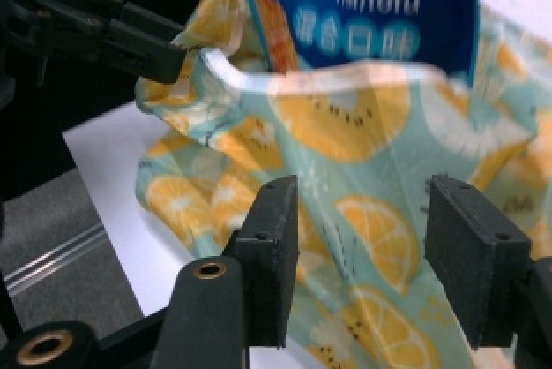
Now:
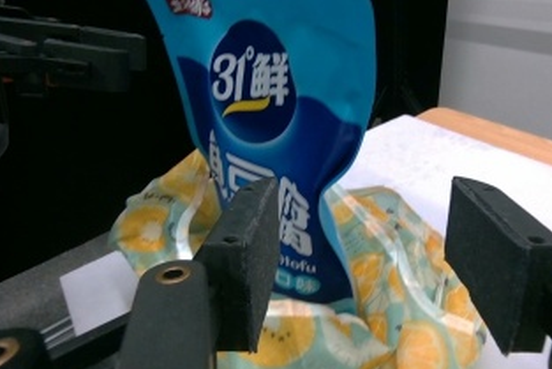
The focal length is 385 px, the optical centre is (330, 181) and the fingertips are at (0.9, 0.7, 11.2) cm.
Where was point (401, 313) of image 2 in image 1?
[529, 96]
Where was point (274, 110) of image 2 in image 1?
out of view
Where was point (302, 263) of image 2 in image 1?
out of view
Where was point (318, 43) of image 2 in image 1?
out of view
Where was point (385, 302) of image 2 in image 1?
[498, 88]
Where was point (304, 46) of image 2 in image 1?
out of view
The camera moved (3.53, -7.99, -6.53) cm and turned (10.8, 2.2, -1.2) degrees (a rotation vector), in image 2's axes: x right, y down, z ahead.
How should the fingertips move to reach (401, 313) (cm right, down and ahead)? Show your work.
Match in image 1: (529, 96)
Lens distortion: small
With the camera's turn undone = (529, 96) rotated by (-10.8, -2.2, 1.2) degrees = (507, 175)
Parallax in y = 175 - 313 = -138 px
Pixels from centre = 175 - 181 = -6 px
Depth = (focal length × move down - pixels from centre × move ahead) / parallax = (385 × (-7.99) - (-6) × (-6.53)) / (-138) = (-3076.15 - 39.18) / (-138) = -3115.33 / (-138) = 22.6 cm
Right of the camera = (x - centre x) × depth / focal length = (401 - 330) × 22.6 / 385 = 4.2 cm
Down from the camera = (y - centre y) × depth / focal length = (313 - 181) × 22.6 / 385 = 7.7 cm
From the fingertips = (right, down, depth) - fingertips = (4.2, 7.7, 22.6) - (0.9, 0.7, 11.2) = (3.3, 7.0, 11.4) cm
Between the fingers? no
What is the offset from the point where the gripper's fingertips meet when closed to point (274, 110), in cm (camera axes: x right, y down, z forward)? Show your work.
Match in image 1: out of view, so can't triangulate
Depth by eye ≈ 19.7 cm
Right of the camera = (x - centre x) × depth / focal length = (274 - 330) × 19.7 / 385 = -2.9 cm
Down from the camera = (y - centre y) × depth / focal length = (110 - 181) × 19.7 / 385 = -3.6 cm
From the fingertips = (right, down, depth) - fingertips = (-2.9, -3.6, 19.7) - (0.9, 0.7, 11.2) = (-3.8, -4.3, 8.5) cm
Between the fingers? no
